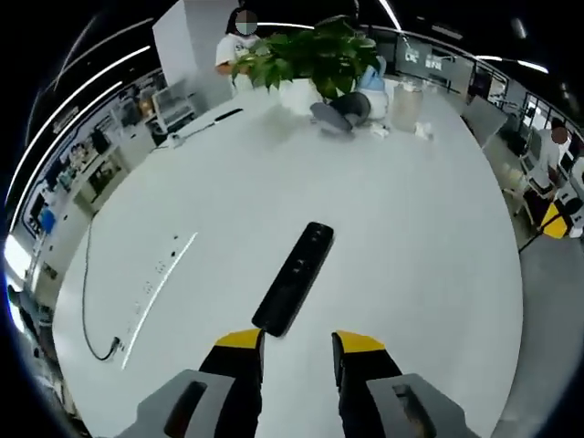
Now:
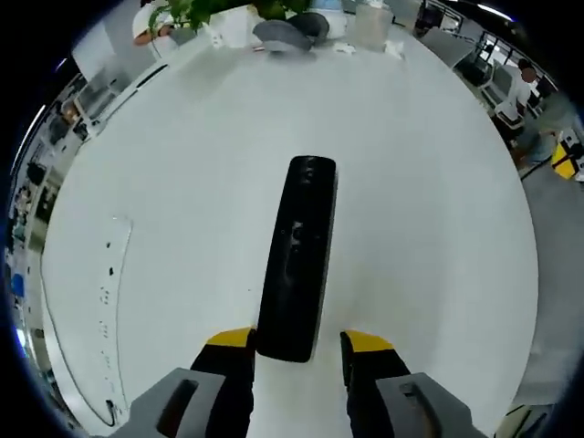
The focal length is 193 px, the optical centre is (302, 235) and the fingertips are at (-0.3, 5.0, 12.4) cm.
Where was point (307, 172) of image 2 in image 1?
[316, 233]
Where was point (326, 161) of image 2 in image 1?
[329, 229]
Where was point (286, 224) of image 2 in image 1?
[293, 260]
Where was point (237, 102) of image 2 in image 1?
[287, 166]
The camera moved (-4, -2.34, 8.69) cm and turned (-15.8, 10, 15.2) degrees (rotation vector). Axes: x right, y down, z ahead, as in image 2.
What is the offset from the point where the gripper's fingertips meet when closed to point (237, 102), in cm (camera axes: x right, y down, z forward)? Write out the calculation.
Match in image 1: (287, 166)
Lens distortion: too large to triangulate
Depth by eye ≈ 19.5 cm
Right of the camera ≈ -8.3 cm
Down from the camera ≈ -17.0 cm
Offset = (right, down, depth) - fingertips = (-8.3, -17.0, 19.5) - (-0.3, 5.0, 12.4) = (-8.0, -22.0, 7.1) cm
Between the fingers? no
